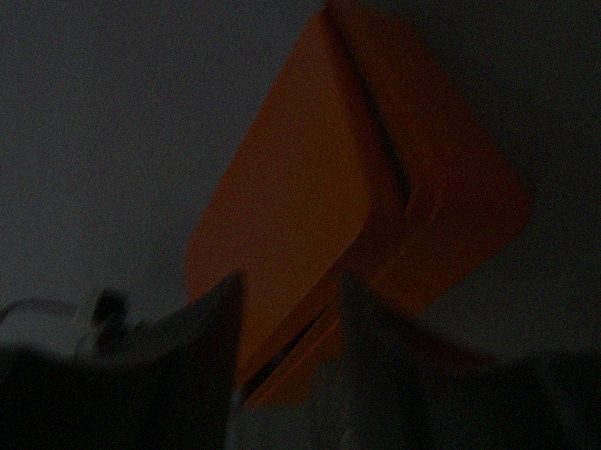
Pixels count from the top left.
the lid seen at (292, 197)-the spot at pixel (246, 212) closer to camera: the lid seen at (292, 197)
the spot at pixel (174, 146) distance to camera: 52.3 centimetres
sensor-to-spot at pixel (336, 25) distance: 23.4 centimetres
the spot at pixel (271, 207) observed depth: 24.3 centimetres
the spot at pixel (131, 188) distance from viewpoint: 52.8 centimetres
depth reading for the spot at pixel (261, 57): 51.1 centimetres
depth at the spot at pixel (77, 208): 51.8 centimetres
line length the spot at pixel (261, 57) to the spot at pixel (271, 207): 35.1 centimetres
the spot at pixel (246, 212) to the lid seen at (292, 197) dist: 8.5 centimetres
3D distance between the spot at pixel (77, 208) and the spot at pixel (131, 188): 7.9 centimetres
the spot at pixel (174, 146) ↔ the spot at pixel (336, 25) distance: 35.2 centimetres
